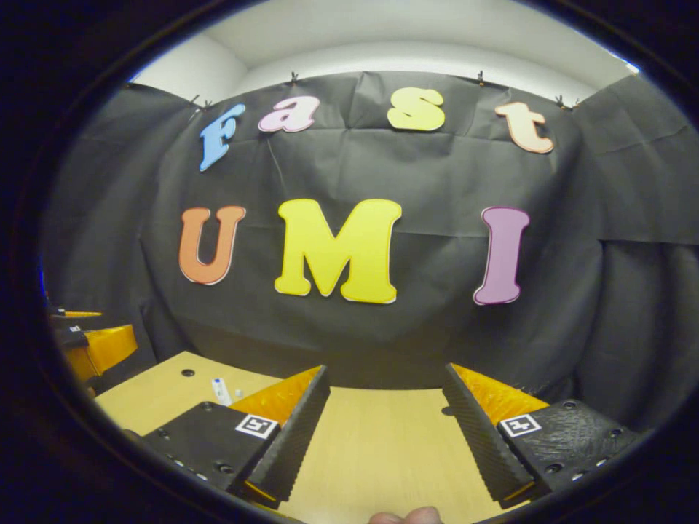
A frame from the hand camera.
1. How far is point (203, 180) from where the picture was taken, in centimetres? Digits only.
73.3
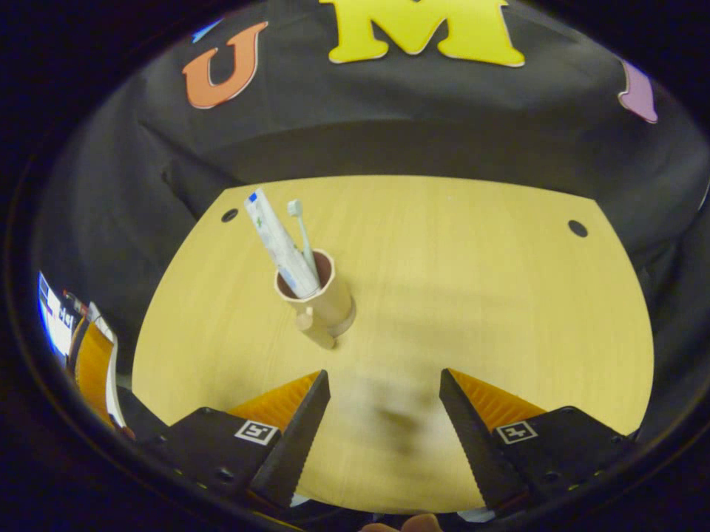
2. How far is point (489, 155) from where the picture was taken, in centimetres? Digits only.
37.1
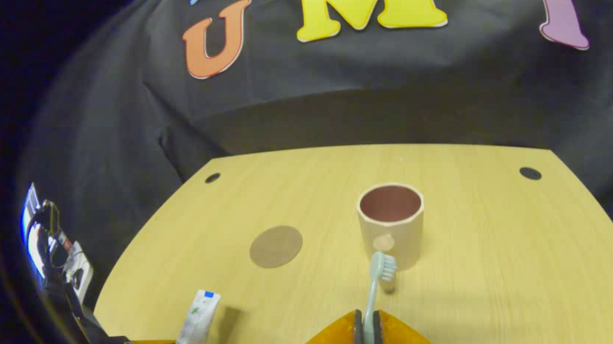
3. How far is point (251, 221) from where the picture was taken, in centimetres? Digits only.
44.9
